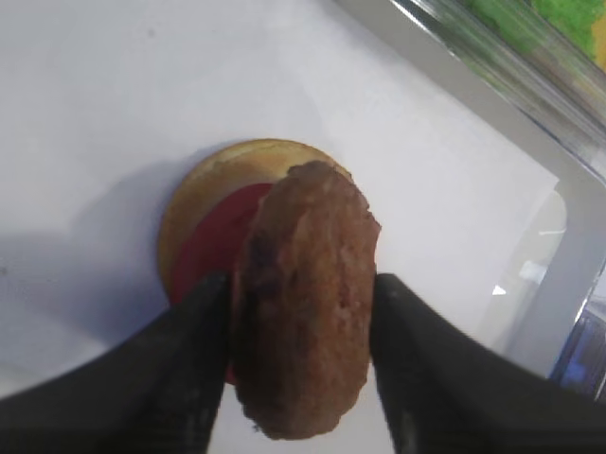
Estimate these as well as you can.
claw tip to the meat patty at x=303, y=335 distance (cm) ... 2.0
